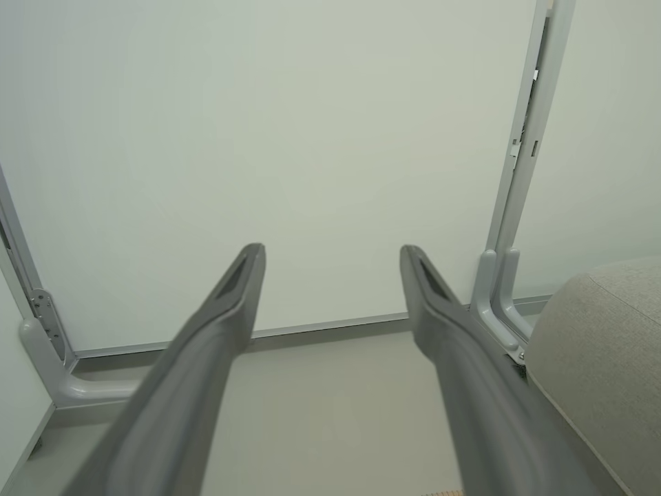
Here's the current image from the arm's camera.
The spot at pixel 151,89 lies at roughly 521 millimetres from the camera.
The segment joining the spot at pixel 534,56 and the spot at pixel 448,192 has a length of 308 millimetres.
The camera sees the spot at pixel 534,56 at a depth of 649 millimetres.
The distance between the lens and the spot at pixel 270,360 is 801 millimetres.
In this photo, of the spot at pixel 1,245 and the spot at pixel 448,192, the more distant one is the spot at pixel 448,192.
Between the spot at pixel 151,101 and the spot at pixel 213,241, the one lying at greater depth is the spot at pixel 213,241.
